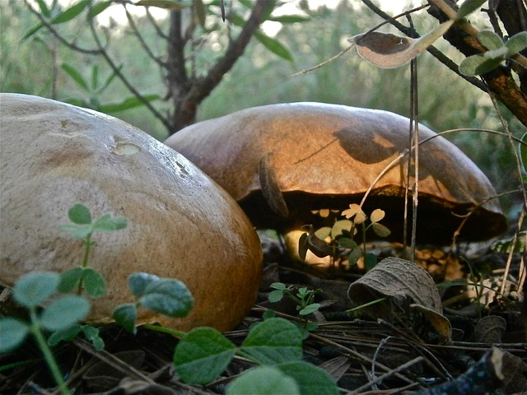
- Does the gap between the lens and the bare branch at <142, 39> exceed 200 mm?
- yes
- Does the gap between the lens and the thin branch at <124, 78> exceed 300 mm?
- yes
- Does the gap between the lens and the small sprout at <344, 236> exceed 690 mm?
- no
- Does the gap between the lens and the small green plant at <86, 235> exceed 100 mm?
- yes
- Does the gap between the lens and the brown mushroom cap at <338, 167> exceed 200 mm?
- yes
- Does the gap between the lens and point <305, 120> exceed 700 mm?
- no
